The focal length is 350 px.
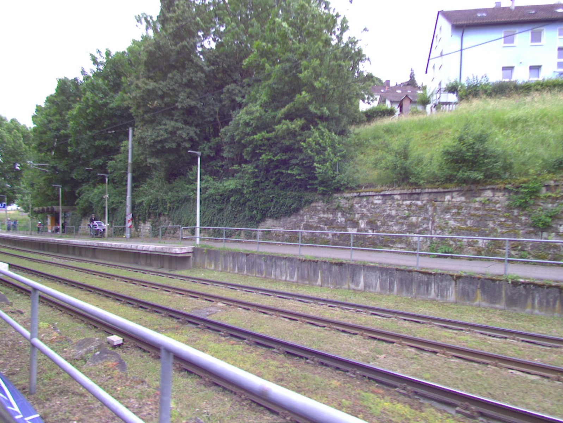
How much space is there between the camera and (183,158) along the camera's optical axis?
79.1 ft

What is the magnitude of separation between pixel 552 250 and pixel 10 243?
46.1 meters

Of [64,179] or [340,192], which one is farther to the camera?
[64,179]

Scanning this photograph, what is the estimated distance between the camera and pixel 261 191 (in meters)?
16.9

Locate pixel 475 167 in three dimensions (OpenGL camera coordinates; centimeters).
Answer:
(607, 133, -1097)

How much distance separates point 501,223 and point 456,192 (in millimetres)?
1592

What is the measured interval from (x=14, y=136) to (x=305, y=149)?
7826cm

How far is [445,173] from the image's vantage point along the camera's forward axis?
11.5 m

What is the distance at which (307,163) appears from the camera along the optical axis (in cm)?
1516

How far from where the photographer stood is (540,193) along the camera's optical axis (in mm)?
9880

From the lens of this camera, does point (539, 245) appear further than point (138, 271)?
No

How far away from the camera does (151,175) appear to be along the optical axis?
26728 mm

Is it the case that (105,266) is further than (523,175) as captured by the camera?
Yes

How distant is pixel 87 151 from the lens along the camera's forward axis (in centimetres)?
2958

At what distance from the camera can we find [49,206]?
41046 mm

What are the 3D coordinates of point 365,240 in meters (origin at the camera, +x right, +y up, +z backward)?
(3.15, -1.05, -13.25)

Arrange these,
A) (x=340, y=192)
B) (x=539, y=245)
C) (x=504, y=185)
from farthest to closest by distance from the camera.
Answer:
1. (x=340, y=192)
2. (x=504, y=185)
3. (x=539, y=245)

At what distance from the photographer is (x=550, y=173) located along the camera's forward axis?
9749 mm

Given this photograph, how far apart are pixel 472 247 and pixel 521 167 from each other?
2700 mm

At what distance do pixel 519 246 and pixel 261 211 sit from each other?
10.4 metres

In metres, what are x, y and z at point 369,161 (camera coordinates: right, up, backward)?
(3.36, 1.83, -13.41)

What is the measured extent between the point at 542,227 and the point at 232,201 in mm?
12940

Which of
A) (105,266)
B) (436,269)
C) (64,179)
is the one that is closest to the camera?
(436,269)
